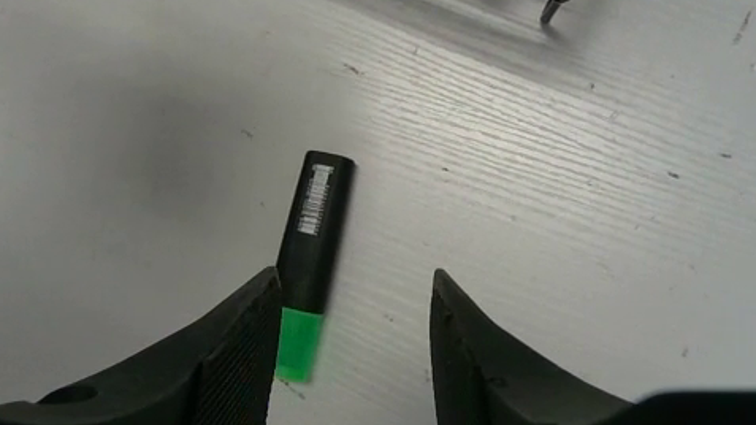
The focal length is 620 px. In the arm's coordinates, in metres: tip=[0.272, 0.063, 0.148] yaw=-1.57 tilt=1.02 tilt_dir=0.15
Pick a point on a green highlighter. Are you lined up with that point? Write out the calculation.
Green highlighter: pixel (305, 276)
Going straight down, the gripper lands at: (438, 284)
Gap right in the image ≈ -0.059 m
Gap up in the image ≈ 0.003 m
Image right, in the arm's axes = (cos(yaw), sin(yaw)) = (cos(-1.57), sin(-1.57)) = (0.001, -1.000)
Image up, in the arm's axes = (-sin(yaw), cos(yaw)) = (1.000, 0.001)
Move = gap right × image right + gap up × image up = -0.059 × (0.001, -1.000) + 0.003 × (1.000, 0.001) = (0.003, 0.059) m
Target = tip + move = (0.272, 0.063) + (0.003, 0.059) = (0.275, 0.122) m
Length of the move = √(0.003² + 0.059²) = 0.059 m
Lined up (within 0.02 m)? 0.059 ≥ 0.02, so no
